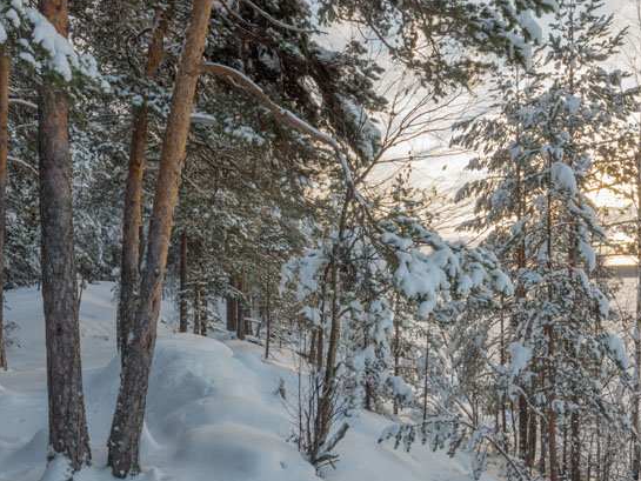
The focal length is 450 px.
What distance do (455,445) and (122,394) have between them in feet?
13.8

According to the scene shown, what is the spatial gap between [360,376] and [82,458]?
9.27 feet

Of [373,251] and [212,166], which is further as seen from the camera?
[212,166]

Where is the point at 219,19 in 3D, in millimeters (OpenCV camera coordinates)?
(-1205, -2743, 5686)

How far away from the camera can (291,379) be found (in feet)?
30.5

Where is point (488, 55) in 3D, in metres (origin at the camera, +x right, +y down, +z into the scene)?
(1.91, -2.08, 4.78)

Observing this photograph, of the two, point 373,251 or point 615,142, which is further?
point 615,142

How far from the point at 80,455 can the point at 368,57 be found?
17.7 feet

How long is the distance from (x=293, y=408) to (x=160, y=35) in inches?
231

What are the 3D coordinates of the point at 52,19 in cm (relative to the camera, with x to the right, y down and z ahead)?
(-245, -207, 449)

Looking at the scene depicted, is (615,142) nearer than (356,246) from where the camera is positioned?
No

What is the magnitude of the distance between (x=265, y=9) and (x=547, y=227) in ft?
17.3

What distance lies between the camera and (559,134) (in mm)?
6549

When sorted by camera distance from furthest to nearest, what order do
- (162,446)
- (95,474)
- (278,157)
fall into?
(278,157) → (162,446) → (95,474)

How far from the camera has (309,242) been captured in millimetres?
14105

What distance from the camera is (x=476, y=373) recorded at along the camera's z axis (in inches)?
350

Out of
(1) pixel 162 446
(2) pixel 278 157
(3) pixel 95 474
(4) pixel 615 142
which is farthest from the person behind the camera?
(4) pixel 615 142

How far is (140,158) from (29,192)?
10.4 metres

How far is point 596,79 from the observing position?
349 inches

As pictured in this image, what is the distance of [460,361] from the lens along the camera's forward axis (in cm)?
857

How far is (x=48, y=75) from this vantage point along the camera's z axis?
395cm

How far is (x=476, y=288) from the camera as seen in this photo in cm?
410

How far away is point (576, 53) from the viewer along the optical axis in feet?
29.2
